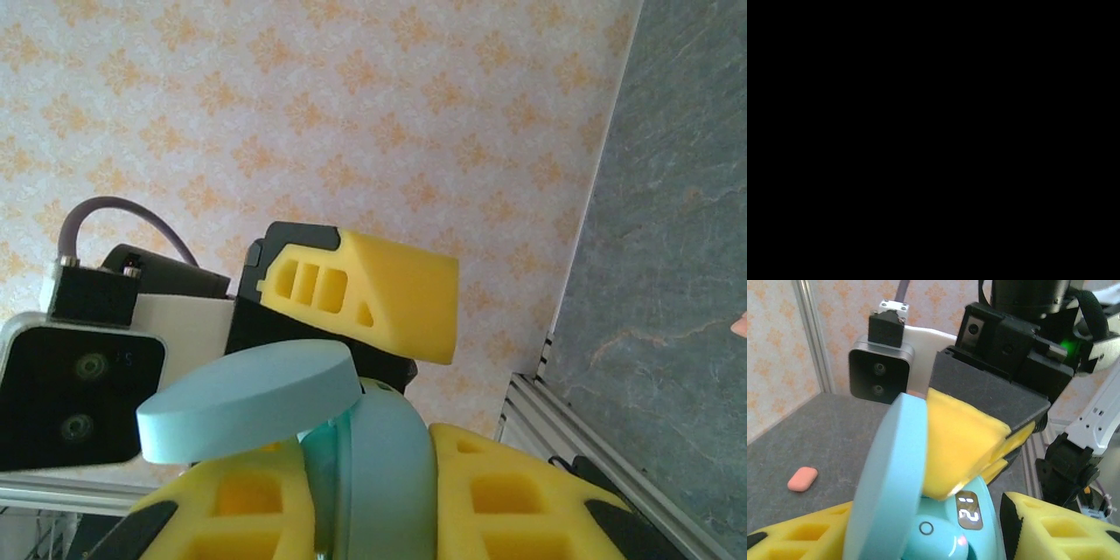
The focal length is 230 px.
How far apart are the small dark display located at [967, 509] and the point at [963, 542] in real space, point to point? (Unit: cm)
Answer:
~1.4 centimetres.
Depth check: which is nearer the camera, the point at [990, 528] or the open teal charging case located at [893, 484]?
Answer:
The open teal charging case located at [893, 484].
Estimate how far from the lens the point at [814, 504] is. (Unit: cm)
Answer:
~46.1 centimetres.
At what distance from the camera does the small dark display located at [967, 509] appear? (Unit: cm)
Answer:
~7.8 centimetres.
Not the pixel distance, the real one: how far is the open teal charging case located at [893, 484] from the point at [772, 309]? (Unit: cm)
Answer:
~78.1 centimetres.
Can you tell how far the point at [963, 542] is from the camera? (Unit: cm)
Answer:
~6.5 centimetres.
